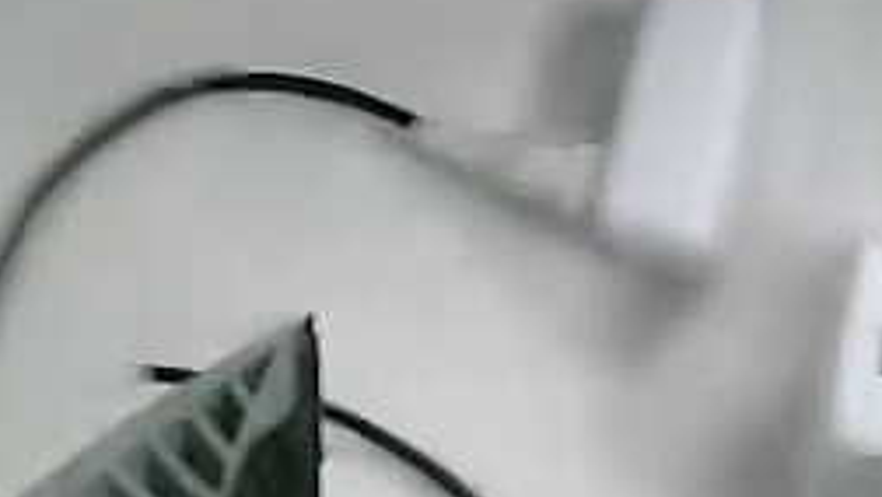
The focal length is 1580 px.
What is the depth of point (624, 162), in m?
0.277
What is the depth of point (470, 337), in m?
0.286
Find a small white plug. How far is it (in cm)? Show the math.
Location: (670, 190)
Edges: (625, 89), (747, 123)
Size in the image = √((747 - 625)² + (123 - 89)²) = 127 px
Physical size ≈ 2.2 cm
Depth = focal length · physical size / size in the image = 1580 · 2.2 / 127 = 27.4 cm
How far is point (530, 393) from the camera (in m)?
0.282
